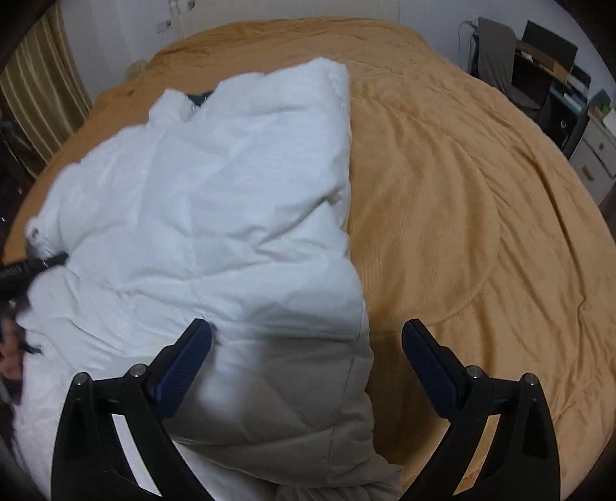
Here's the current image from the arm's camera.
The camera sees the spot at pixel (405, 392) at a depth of 123 millimetres.
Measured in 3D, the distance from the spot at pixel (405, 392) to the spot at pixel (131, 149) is 403 millimetres.
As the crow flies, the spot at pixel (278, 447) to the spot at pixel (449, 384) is 87 millimetres.
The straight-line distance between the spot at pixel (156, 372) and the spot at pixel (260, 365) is 61 millimetres.
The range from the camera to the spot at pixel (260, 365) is 116 millimetres.
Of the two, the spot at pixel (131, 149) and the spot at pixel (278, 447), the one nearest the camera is the spot at pixel (278, 447).
